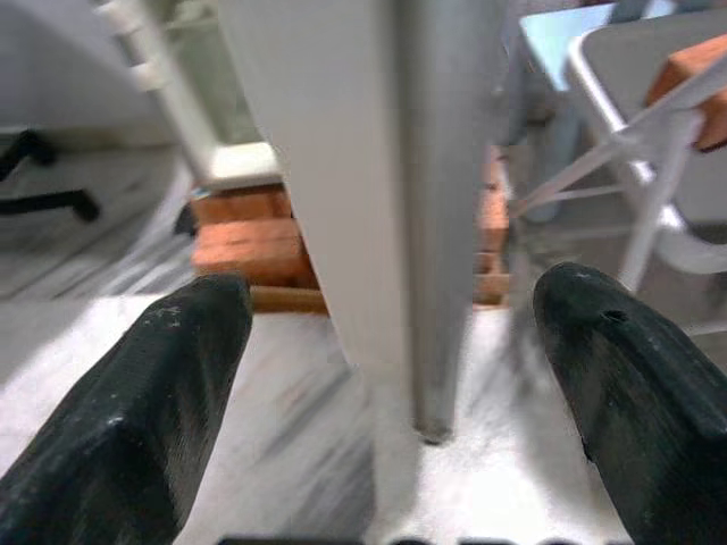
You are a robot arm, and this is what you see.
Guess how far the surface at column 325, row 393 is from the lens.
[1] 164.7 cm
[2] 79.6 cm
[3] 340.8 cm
[2]
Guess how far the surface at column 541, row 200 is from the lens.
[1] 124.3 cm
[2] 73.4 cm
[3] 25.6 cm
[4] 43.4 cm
[2]
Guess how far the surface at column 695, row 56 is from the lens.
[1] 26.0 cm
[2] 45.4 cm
[2]
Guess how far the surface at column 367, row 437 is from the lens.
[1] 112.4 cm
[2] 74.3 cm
[2]
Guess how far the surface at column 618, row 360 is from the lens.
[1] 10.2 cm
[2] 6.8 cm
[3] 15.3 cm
[2]
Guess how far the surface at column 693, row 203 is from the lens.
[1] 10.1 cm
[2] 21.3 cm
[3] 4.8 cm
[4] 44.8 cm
[4]
